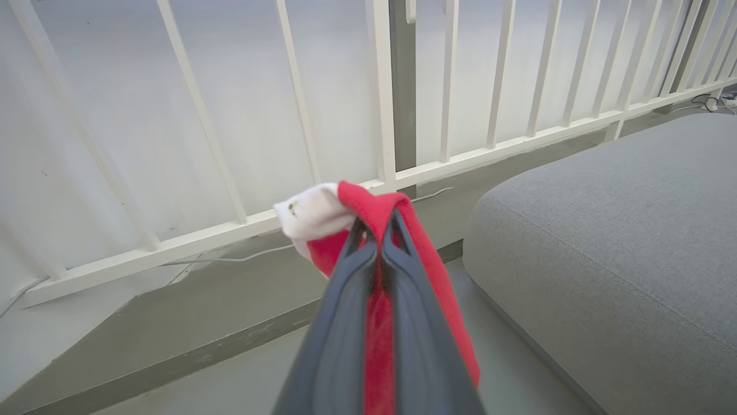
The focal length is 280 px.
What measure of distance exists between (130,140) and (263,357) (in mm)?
649

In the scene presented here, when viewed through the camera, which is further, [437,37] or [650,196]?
[437,37]

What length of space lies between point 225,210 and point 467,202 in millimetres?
832

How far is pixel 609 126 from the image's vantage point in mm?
1264

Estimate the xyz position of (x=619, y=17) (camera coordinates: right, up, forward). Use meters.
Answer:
(0.912, 0.649, 0.951)

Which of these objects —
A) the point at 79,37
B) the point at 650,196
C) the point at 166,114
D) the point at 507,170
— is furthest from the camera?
the point at 507,170

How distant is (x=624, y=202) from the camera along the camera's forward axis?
0.479m

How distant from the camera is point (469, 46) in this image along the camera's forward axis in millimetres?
1004

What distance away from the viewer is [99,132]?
2.175ft

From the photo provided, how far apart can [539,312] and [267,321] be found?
1.919 ft

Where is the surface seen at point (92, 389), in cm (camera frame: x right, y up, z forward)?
(-57.7, -40.5, 54.3)

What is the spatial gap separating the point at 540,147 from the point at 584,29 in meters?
0.538

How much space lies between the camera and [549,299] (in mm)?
476

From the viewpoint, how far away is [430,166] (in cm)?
86.3

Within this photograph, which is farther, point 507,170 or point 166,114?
point 507,170

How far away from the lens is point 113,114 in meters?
0.666

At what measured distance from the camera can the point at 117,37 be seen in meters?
0.607

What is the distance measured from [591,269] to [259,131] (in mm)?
853

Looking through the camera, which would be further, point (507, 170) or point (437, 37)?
point (507, 170)

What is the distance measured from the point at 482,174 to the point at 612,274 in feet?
2.691

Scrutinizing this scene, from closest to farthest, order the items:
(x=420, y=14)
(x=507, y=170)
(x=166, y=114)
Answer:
(x=166, y=114), (x=420, y=14), (x=507, y=170)

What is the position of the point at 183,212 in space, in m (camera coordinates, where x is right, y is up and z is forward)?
(-0.569, -0.046, 0.852)

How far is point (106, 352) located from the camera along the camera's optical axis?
61.0 centimetres
